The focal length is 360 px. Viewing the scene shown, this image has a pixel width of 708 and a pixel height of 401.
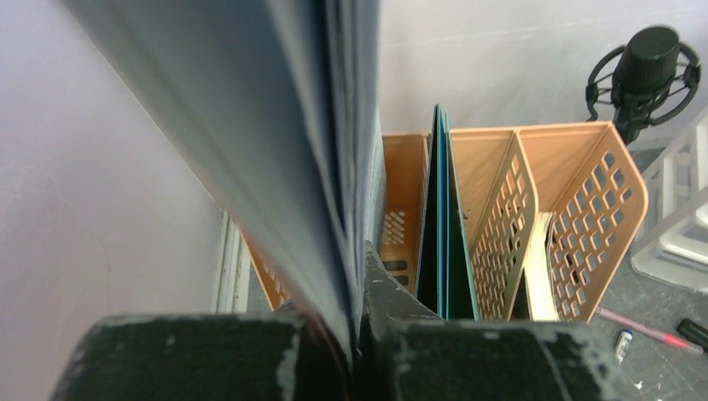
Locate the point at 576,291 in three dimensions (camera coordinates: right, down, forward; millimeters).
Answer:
(229, 95, 379)

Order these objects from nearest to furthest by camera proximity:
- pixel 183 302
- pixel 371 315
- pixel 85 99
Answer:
pixel 371 315 < pixel 85 99 < pixel 183 302

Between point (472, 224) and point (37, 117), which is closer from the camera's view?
point (37, 117)

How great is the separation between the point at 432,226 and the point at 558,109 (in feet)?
1.508

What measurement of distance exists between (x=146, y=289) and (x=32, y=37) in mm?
275

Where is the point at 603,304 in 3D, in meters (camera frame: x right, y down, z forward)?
(0.334, 0.141, 0.490)

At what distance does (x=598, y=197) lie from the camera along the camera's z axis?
0.336m

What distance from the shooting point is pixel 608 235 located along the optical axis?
32.1 centimetres

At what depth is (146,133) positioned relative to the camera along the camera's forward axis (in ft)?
1.514

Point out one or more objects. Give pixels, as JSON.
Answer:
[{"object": "dark folder", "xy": [250, 125]}]

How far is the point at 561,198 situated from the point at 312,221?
40.2 cm

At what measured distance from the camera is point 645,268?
0.495 m

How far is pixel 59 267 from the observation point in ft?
1.027

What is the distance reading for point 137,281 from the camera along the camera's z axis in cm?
41.1

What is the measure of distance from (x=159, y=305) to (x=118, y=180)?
6.35 inches

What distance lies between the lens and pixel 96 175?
0.367m

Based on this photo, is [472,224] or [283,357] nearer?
[283,357]

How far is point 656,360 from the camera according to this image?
45.0 centimetres
